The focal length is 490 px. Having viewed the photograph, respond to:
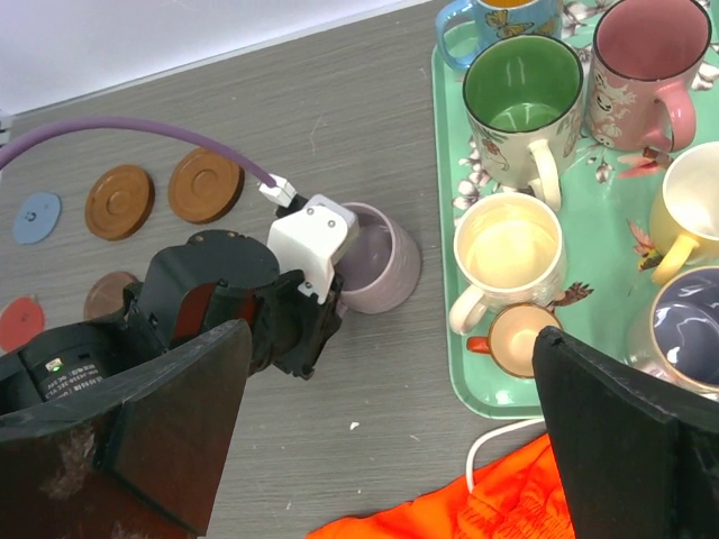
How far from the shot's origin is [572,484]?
113 mm

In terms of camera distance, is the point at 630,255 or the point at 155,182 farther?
the point at 155,182

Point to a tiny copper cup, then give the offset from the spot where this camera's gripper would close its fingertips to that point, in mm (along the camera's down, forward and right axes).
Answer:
(518, 338), offset (40, 262, 129)

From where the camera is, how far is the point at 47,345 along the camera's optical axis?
28.3cm

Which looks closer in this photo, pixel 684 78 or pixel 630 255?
pixel 684 78

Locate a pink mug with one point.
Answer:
[647, 51]

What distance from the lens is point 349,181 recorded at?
0.581 meters

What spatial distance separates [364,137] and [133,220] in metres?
0.332

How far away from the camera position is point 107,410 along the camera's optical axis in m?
0.082

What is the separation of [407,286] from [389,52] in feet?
1.033

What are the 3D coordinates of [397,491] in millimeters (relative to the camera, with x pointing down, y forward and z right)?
(215, 465, 37)

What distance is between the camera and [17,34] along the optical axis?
2.316ft

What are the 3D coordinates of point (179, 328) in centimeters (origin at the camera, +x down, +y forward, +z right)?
(3.3, 27.9, -10.0)

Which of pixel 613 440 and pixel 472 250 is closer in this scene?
pixel 613 440

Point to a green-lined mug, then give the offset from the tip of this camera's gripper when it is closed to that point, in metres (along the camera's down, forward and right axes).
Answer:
(522, 84), offset (-0.204, 0.323, 0.154)

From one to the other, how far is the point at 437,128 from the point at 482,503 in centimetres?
38.4

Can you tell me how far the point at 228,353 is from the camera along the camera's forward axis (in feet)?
0.441

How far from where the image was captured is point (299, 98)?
2.112ft

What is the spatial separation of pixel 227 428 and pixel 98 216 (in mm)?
662

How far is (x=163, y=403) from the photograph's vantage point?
97 mm
